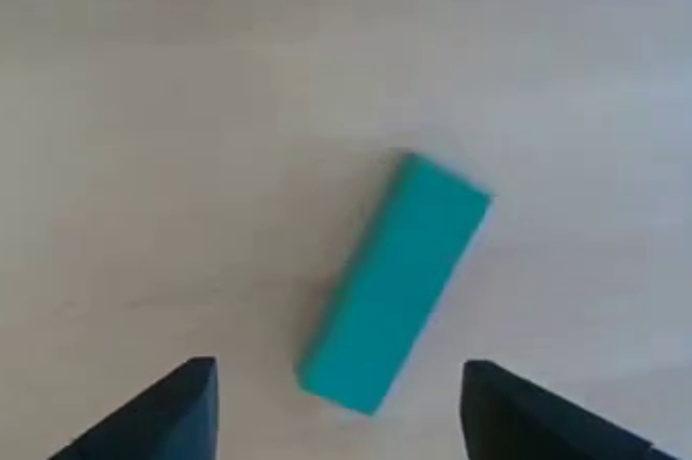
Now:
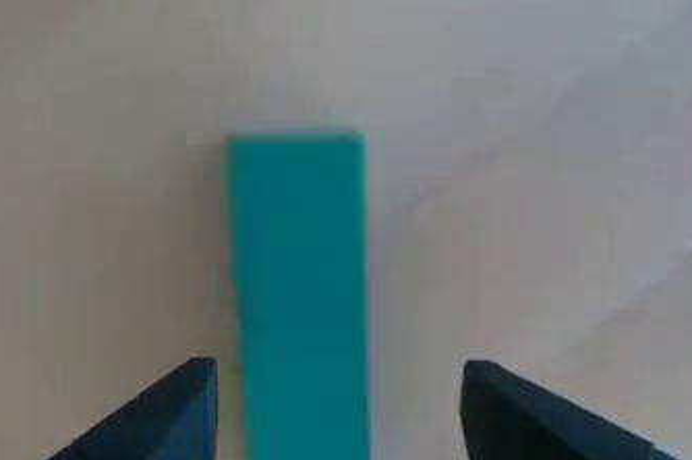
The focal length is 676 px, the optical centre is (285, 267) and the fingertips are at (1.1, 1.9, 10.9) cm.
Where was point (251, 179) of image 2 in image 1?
[411, 189]
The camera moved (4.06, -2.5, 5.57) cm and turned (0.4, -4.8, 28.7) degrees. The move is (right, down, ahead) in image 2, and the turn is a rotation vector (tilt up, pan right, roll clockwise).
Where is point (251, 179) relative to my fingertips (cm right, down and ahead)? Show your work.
Same point in image 1: (411, 189)
Lens distortion: small
Without the rotation = (411, 189) rotated by (-0.4, 4.8, -28.7) degrees = (415, 127)
Disparity in x = 415 - 251 = 164 px
Pixels from centre = 415 - 285 = 130 px
Depth = (focal length * move right - pixels from centre * move ahead) / disparity = (676 * 4.06 - 130 * 5.57) / 164 = (2744.56 - 724.1) / 164 = 2020.46 / 164 = 12.3 cm
Right of the camera = (x - centre x) * depth / focal length = (251 - 285) * 12.3 / 676 = -0.6 cm
Down from the camera = (y - centre y) * depth / focal length = (179 - 267) * 12.3 / 676 = -1.6 cm
Offset = (right, down, depth) - fingertips = (-0.6, -1.6, 12.3) - (1.1, 1.9, 10.9) = (-1.7, -3.5, 1.4) cm
Between the fingers? no
